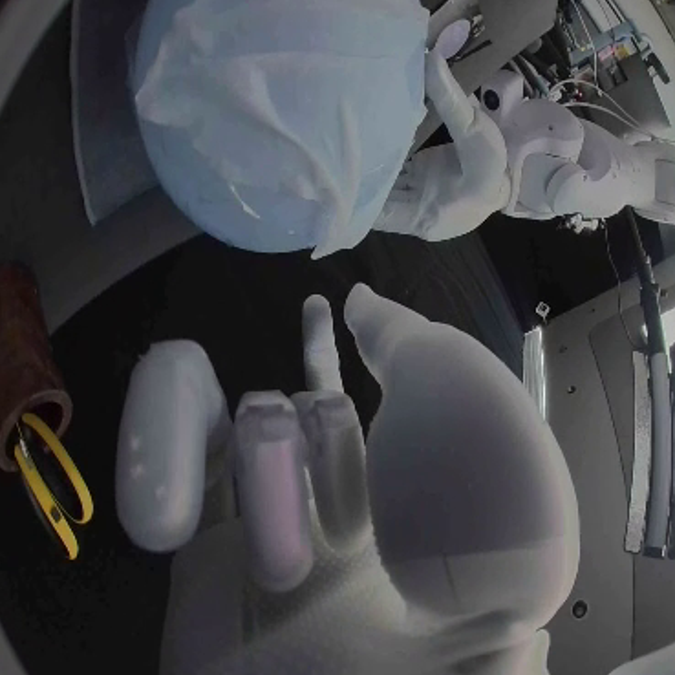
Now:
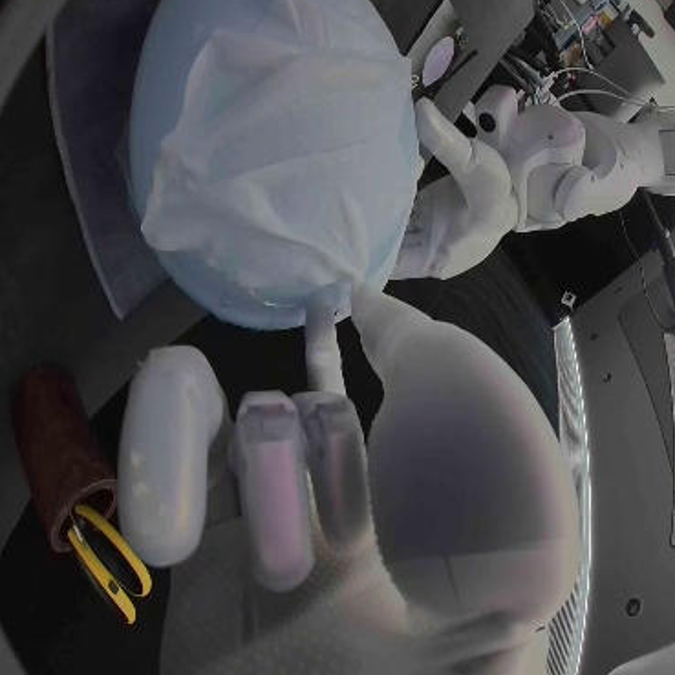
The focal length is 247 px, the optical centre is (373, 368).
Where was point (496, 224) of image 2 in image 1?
[488, 197]
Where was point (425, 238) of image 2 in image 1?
[416, 196]
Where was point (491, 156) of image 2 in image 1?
[491, 127]
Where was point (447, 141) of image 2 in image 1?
[451, 99]
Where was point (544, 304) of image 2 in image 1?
[518, 310]
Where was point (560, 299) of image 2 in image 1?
[535, 308]
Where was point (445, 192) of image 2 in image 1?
[441, 158]
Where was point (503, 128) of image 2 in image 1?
[506, 109]
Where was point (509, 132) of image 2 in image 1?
[511, 114]
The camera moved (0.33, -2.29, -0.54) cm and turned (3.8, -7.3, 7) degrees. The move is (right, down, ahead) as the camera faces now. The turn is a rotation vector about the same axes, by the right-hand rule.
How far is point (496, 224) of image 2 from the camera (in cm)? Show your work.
In image 1: (488, 197)
Lens distortion: too large to triangulate
Depth by eye ≈ 20.8 cm
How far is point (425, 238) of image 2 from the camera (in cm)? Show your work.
In image 1: (416, 196)
Lens distortion: too large to triangulate
Depth by eye ≈ 23.5 cm
